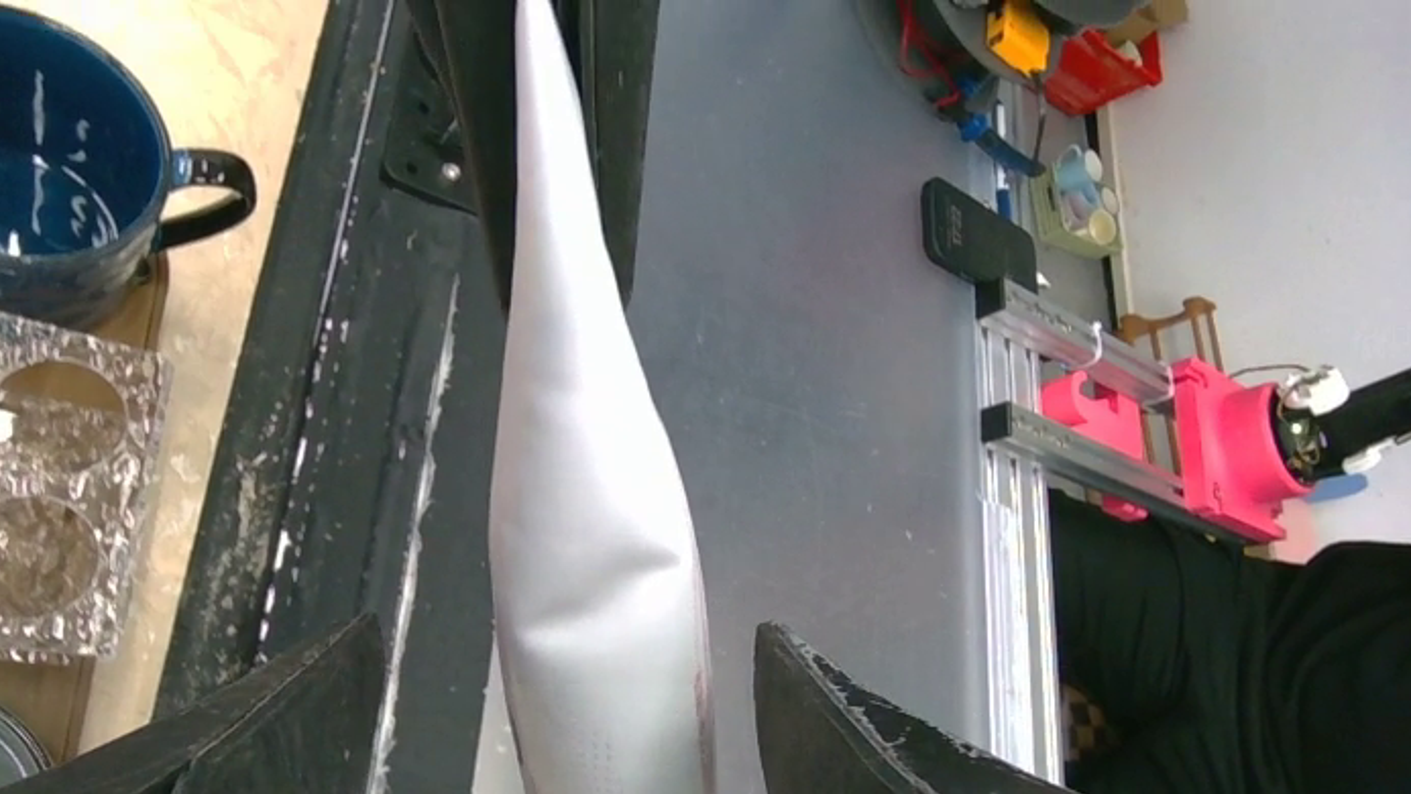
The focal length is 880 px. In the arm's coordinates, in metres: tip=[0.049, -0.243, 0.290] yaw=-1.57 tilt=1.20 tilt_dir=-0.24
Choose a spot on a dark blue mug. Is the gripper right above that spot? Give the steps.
Dark blue mug: pixel (19, 167)
Spot straight below the gripper: (566, 637)
Offset right in the picture ≈ -0.120 m
Offset up in the picture ≈ 0.200 m
Picture right, in the arm's axes = (cos(yaw), sin(yaw)) = (cos(-1.57), sin(-1.57)) = (0.001, -1.000)
Picture up, in the arm's axes = (-sin(yaw), cos(yaw)) = (1.000, 0.001)
Move = offset right × picture right + offset up × picture up = -0.120 × (0.001, -1.000) + 0.200 × (1.000, 0.001) = (0.200, 0.120) m
New position = tip + move = (0.049, -0.243) + (0.200, 0.120) = (0.249, -0.123) m
Distance to move = √(0.200² + 0.120²) = 0.233 m
Lined up (within 0.02 m)? 0.233 ≥ 0.02, so no
